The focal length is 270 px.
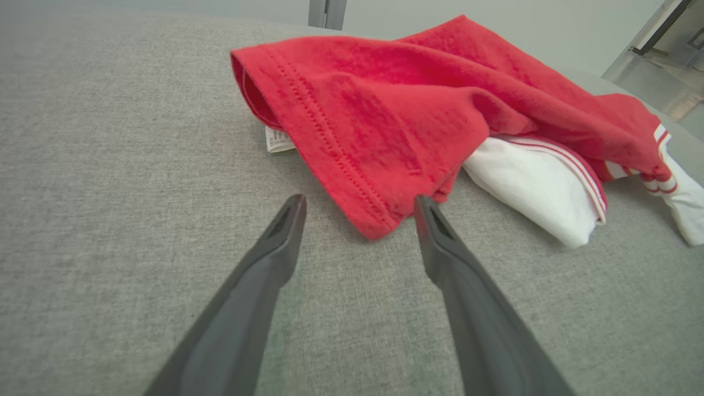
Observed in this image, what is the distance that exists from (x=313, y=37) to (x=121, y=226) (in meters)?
0.12

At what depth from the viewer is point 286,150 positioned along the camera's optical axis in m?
0.15

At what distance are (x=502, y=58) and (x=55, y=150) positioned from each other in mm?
279

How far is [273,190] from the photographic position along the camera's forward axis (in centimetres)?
13.4

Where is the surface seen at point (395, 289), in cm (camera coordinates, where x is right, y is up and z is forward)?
(1.9, -4.3, 11.7)

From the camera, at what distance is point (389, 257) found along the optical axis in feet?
0.41

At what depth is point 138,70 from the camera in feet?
0.57

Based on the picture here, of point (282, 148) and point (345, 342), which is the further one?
point (282, 148)

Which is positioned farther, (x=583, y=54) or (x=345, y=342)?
(x=583, y=54)

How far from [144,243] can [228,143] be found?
0.06m

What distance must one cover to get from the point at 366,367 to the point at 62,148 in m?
0.17

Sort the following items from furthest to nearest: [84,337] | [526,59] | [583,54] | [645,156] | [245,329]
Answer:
1. [583,54]
2. [526,59]
3. [645,156]
4. [84,337]
5. [245,329]

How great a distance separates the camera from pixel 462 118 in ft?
0.42

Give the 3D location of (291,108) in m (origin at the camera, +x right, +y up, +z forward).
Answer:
(-0.026, 0.036, 0.118)

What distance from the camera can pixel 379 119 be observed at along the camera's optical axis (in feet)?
0.40

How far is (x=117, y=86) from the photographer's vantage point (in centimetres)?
15.9

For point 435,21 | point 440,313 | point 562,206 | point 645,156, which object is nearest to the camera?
point 440,313

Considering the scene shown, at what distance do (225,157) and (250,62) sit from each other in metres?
0.05

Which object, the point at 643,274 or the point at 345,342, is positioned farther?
the point at 643,274

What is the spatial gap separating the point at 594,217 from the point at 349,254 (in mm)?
150

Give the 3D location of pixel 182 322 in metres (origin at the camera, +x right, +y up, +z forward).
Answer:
(-0.060, -0.047, 0.094)

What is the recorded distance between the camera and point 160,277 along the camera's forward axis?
100 mm

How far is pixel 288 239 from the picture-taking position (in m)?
0.08
